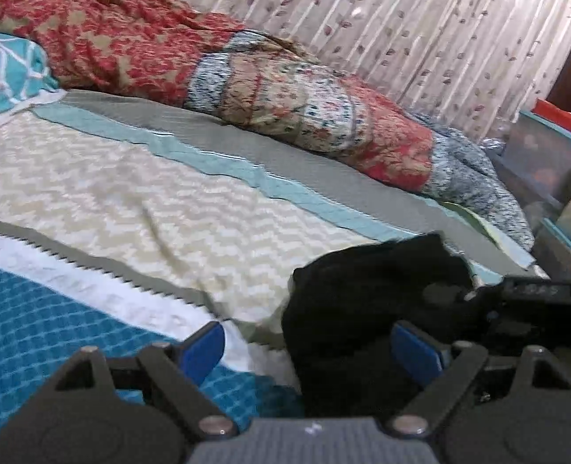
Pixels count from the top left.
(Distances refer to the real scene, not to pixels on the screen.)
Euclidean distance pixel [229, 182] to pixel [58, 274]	0.29 m
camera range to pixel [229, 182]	0.48 m
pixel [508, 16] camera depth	1.04 m
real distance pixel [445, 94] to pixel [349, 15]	0.57 m
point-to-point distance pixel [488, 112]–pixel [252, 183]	1.40 m
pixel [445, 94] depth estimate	1.30 m
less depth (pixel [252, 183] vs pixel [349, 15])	pixel [252, 183]
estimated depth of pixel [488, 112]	1.31 m
